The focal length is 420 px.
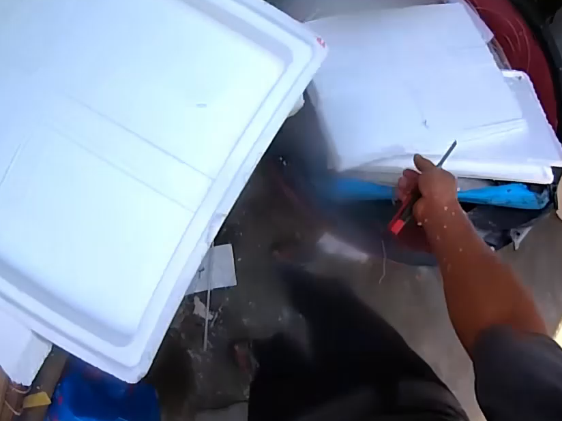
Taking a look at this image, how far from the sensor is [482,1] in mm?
867

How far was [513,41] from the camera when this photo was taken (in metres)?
0.852

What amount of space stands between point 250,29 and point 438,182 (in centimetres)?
35.1

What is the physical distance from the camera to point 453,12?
80.9 cm

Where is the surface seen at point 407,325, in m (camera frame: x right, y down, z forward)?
(0.385, 0.351, 1.200)

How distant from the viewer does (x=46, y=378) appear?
570 mm

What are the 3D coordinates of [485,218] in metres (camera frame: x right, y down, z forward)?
(0.416, 0.009, 0.787)

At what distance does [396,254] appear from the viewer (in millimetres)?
778

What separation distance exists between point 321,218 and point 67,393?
0.559 metres

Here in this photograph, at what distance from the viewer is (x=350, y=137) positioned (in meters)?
0.731

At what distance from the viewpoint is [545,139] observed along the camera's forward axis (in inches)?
28.21

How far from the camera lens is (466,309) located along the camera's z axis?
433 millimetres

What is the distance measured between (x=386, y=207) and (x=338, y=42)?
339 millimetres

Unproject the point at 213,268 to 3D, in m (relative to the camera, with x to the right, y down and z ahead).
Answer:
(-0.209, 0.173, 1.258)

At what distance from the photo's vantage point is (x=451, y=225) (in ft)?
1.715
